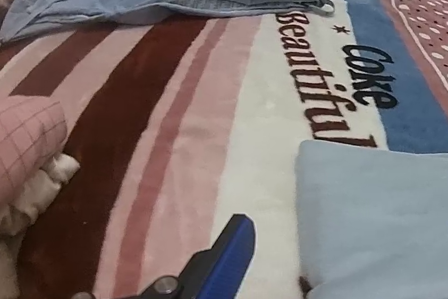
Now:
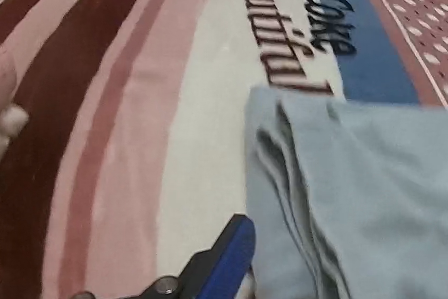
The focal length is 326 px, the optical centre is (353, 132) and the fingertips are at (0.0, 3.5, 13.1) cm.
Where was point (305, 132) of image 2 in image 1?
[346, 175]
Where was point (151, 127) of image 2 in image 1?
[201, 182]
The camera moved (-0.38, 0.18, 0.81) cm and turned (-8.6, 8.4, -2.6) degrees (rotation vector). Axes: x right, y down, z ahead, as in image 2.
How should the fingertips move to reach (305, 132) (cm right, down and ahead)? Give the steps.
Match in image 1: (346, 175)
Lens distortion: small
Corrected for the turn = (346, 175) rotated by (8.6, -8.4, 2.6) degrees = (297, 125)
Disparity in x = 297 - 305 = -8 px, too small to triangulate
Depth by eye ≈ 21.2 cm
Right of the camera = (x - centre x) × depth / focal length = (305 - 353) × 21.2 / 326 = -3.1 cm
Down from the camera = (y - centre y) × depth / focal length = (132 - 132) × 21.2 / 326 = 0.0 cm
From the fingertips = (right, down, depth) - fingertips = (-3.1, 0.0, 21.2) - (0.0, 3.5, 13.1) = (-3.1, -3.5, 8.1) cm
Would closing now pinch that exact spot? no
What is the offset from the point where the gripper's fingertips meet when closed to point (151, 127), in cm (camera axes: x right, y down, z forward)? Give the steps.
Match in image 1: (201, 182)
Lens distortion: too large to triangulate
Depth by eye ≈ 19.3 cm
Right of the camera ≈ -13.9 cm
Down from the camera ≈ -0.3 cm
From the fingertips = (right, down, depth) - fingertips = (-13.9, -0.3, 19.3) - (0.0, 3.5, 13.1) = (-13.9, -3.8, 6.2) cm
Would closing now pinch that exact spot? no
